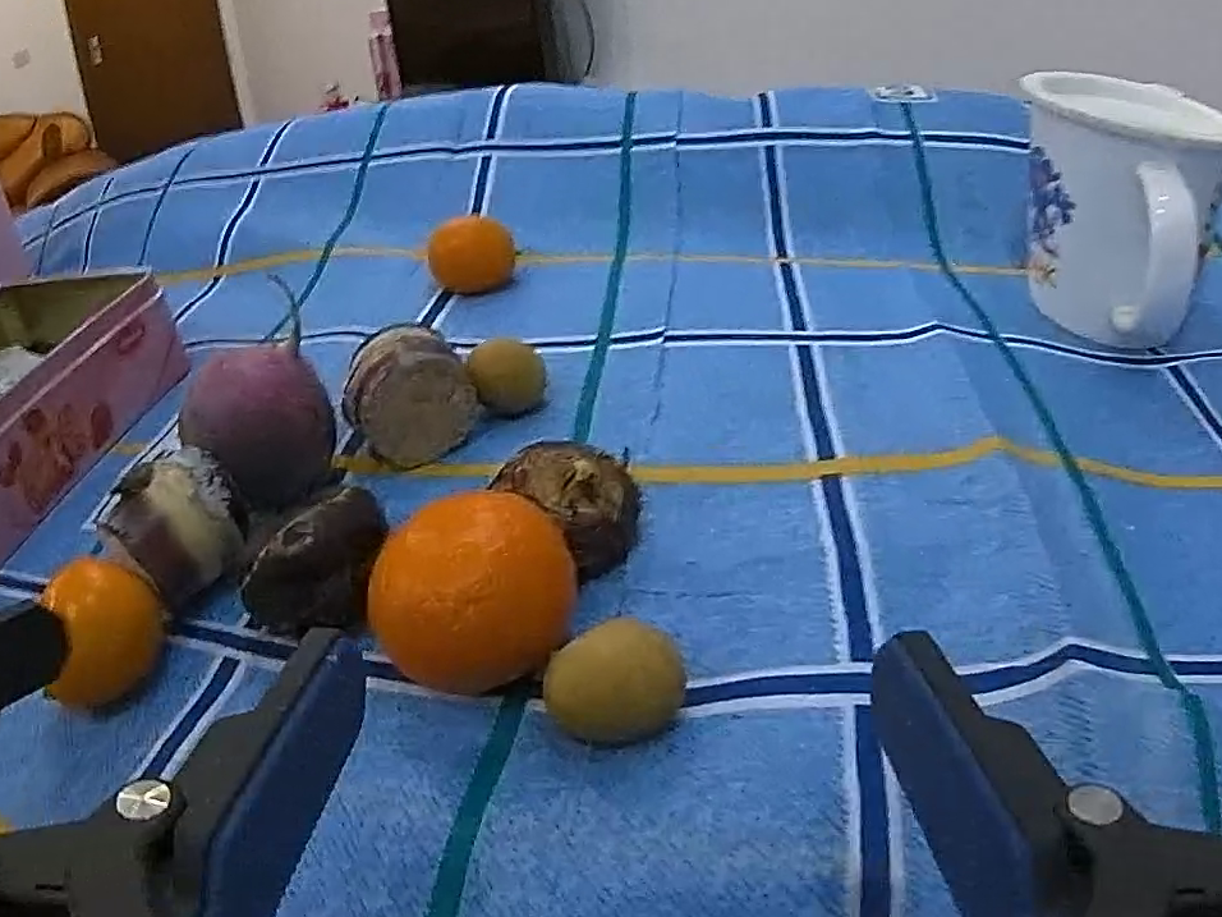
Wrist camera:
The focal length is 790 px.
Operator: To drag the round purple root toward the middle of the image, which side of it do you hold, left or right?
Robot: right
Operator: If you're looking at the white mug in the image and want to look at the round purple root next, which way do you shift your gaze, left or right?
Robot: left
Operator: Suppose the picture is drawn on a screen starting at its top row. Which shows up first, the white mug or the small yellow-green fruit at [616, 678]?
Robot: the white mug
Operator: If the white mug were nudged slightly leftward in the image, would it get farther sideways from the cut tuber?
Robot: no
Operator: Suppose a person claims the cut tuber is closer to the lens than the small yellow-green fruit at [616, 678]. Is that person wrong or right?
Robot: wrong
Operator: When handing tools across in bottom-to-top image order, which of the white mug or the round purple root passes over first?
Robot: the round purple root
